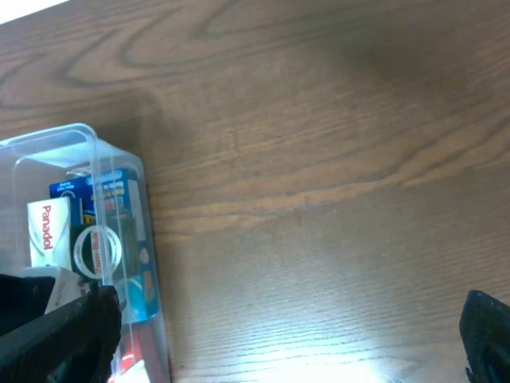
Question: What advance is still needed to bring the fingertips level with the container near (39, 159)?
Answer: 29.0 cm

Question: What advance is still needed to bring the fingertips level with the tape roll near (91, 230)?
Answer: 23.7 cm

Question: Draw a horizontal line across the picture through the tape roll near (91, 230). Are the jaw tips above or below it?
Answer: below

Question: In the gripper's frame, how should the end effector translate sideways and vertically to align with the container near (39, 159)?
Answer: 28.4 cm left, 5.7 cm down

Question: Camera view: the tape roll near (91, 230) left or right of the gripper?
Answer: left

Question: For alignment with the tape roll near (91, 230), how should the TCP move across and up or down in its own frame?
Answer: 21.0 cm left, 11.7 cm down

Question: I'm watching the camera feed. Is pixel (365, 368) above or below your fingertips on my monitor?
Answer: below

